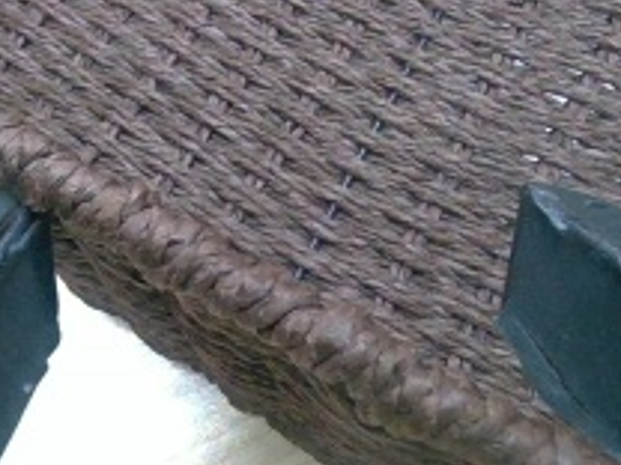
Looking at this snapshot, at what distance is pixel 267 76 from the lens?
8.75 inches

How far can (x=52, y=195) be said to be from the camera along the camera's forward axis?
0.09 m

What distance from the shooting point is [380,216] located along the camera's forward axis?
20.7 centimetres

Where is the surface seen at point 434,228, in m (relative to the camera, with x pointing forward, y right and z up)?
(0.205, 0.038, 0.001)

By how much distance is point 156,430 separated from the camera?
0.602ft

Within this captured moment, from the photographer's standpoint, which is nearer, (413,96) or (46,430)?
(46,430)

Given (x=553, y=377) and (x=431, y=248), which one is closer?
(x=553, y=377)

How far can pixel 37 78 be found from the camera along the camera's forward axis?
8.73 inches

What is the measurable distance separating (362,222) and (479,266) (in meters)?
0.04

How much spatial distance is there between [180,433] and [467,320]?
9.0cm

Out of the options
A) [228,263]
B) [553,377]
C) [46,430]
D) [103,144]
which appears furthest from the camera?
[103,144]

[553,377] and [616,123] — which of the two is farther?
[616,123]

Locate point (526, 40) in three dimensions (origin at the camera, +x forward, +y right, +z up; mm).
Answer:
(228, 72, 65)

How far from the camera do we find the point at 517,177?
8.33 inches

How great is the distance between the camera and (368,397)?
7.5cm

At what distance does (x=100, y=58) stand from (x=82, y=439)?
130mm

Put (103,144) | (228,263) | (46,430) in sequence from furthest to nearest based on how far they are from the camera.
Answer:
(103,144)
(46,430)
(228,263)

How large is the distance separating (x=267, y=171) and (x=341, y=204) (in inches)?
1.05

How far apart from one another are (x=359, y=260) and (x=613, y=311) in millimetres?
118

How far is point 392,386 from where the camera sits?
74 mm

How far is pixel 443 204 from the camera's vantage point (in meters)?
0.21

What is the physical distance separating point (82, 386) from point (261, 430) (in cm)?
5.5

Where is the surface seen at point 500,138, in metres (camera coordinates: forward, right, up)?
(0.216, 0.060, 0.030)
